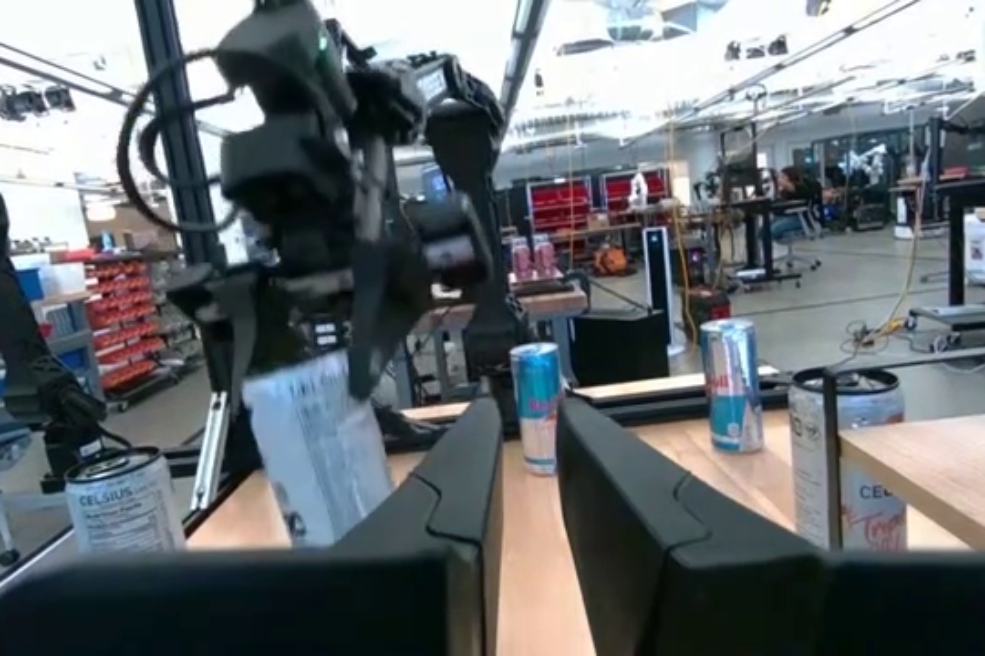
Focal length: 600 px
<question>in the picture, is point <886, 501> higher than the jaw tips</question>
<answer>No.</answer>
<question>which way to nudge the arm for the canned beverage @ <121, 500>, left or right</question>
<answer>Left.</answer>
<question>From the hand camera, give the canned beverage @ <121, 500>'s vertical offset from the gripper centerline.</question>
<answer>16.2 centimeters down.</answer>
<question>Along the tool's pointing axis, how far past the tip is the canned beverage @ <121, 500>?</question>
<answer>19.3 centimeters.</answer>
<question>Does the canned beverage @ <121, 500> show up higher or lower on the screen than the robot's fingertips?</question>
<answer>Lower.</answer>
